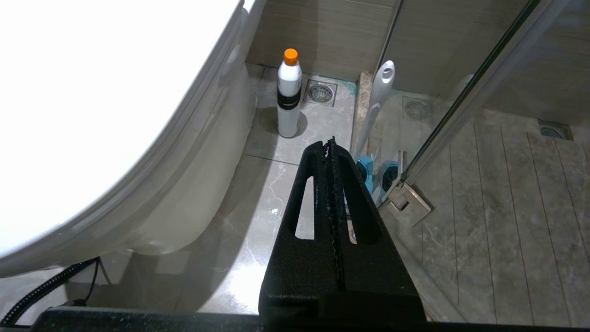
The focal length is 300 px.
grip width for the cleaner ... 59 mm.
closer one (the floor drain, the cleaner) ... The cleaner.
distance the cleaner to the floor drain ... 251 mm.
